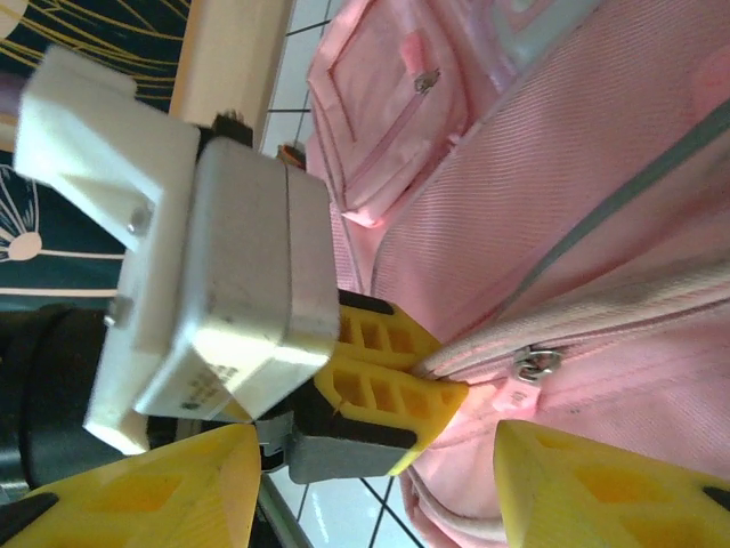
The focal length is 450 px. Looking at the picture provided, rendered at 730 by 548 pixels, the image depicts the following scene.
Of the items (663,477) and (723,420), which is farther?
(723,420)

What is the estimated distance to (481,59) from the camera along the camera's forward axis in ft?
0.741

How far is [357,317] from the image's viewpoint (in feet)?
0.499

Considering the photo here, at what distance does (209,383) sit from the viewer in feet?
0.267

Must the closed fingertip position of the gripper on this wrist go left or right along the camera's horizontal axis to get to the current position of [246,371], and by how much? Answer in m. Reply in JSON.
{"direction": "left", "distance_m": 0.023}

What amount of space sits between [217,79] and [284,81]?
11.6 cm

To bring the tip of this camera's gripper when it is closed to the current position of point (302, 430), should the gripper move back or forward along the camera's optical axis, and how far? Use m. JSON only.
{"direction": "forward", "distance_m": 0.027}

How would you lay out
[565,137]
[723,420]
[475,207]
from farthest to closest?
1. [475,207]
2. [565,137]
3. [723,420]

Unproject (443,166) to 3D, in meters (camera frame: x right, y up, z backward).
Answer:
(0.038, 0.054, -0.217)

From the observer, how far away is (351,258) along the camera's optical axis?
0.296 metres

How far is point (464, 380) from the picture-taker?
6.15 inches

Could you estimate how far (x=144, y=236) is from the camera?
3.24 inches

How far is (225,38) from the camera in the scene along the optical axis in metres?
0.620

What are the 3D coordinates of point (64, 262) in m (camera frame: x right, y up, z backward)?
(-0.405, 0.023, -0.603)

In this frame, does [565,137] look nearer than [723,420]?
No

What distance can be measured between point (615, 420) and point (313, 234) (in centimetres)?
11.9

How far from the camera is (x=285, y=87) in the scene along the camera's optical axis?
1.901ft

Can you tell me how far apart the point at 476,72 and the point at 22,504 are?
239 millimetres

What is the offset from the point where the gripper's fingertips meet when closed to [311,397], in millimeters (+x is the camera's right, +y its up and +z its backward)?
(-17, 1, -32)

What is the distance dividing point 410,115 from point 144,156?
0.202 m

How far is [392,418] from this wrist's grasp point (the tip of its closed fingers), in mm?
43

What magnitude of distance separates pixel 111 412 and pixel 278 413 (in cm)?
4.1

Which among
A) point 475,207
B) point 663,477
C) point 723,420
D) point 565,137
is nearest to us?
point 663,477

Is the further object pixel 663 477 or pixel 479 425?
pixel 479 425

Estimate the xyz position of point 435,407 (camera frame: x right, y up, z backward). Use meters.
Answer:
(0.023, -0.041, -0.145)

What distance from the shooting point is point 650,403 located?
0.439ft
